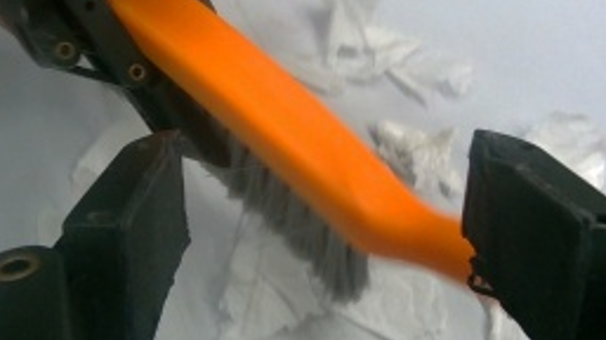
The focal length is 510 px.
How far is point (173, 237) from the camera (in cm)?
9.1
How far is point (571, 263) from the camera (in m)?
0.07
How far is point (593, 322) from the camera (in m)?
0.07
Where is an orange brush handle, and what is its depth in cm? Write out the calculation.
Location: (229, 76)
Endpoints: (261, 159), (314, 99)
Apparent span = √((314 − 261)² + (159 − 99)²) = 80 px
True span ≈ 2.2 cm
Depth = focal length × true span ÷ apparent span = 510 × 2.2 ÷ 80 = 14.0 cm
